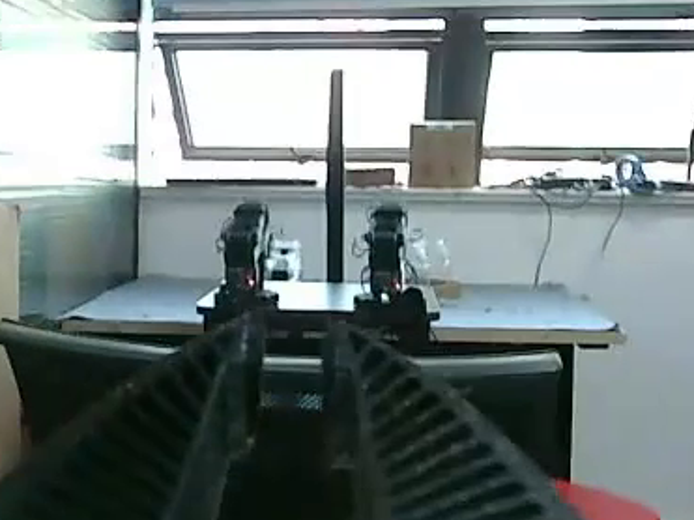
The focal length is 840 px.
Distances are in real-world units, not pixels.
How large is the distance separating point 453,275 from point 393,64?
2.026ft

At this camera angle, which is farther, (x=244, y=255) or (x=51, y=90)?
(x=51, y=90)

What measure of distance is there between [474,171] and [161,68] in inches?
37.28

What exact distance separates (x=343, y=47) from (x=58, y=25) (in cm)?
83.5

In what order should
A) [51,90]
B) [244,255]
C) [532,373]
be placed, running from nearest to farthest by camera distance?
1. [532,373]
2. [244,255]
3. [51,90]

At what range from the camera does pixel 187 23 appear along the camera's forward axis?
93.11 inches

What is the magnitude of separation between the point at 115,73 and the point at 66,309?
25.13 inches

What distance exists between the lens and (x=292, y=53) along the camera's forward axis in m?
2.369

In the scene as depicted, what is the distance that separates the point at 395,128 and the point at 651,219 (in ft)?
2.371

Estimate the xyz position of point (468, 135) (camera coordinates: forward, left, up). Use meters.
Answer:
(2.259, -0.327, 0.335)

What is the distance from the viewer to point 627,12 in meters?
2.232

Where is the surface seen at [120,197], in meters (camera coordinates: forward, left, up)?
(2.189, 0.595, 0.164)

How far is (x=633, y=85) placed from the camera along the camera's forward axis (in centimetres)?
227.8

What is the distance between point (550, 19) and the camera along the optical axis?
2.265 metres

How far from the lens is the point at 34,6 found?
5.592 ft

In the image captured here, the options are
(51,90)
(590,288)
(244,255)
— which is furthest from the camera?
(590,288)

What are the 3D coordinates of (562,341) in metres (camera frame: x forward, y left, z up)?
(1.700, -0.425, -0.160)

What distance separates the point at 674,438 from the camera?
2.272m

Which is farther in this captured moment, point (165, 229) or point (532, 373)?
point (165, 229)

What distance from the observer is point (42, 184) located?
1.777m

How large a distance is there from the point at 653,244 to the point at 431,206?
1.892 ft

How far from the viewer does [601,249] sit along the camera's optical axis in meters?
2.234

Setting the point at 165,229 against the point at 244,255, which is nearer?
the point at 244,255
